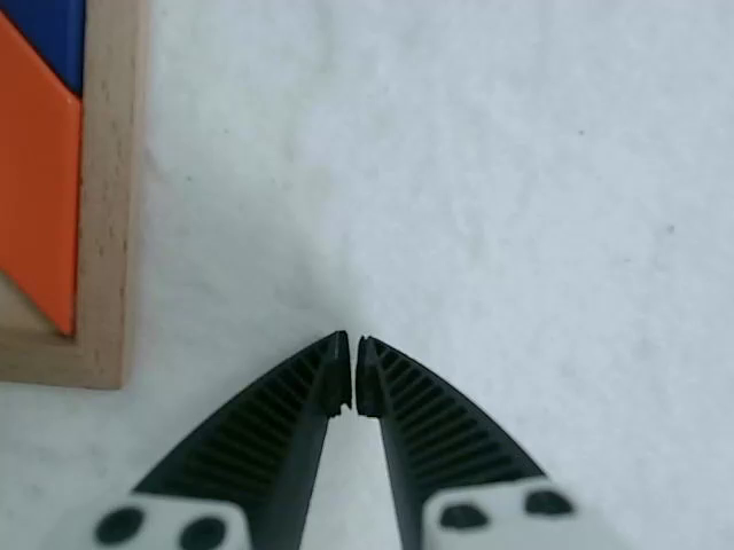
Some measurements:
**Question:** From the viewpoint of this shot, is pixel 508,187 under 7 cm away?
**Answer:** no

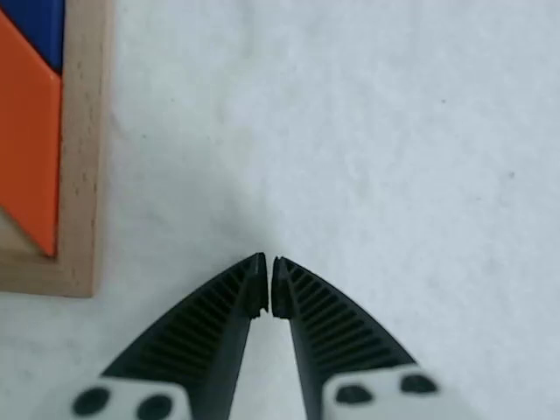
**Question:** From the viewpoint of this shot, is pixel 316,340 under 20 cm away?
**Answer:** yes

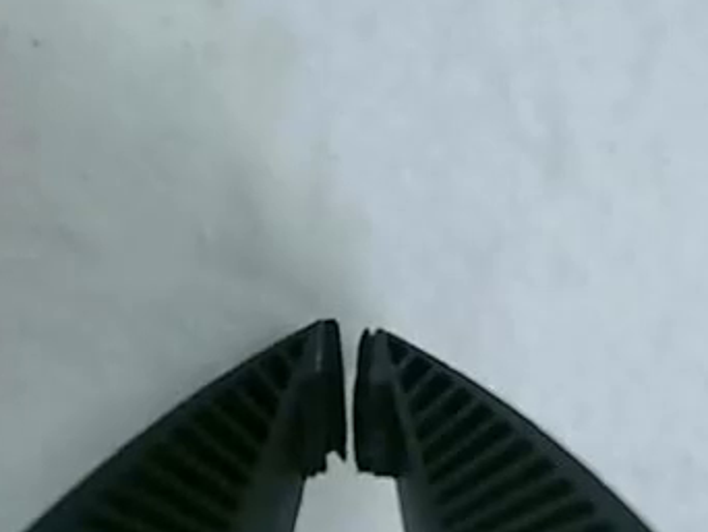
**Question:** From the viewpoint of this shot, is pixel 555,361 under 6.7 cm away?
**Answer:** no

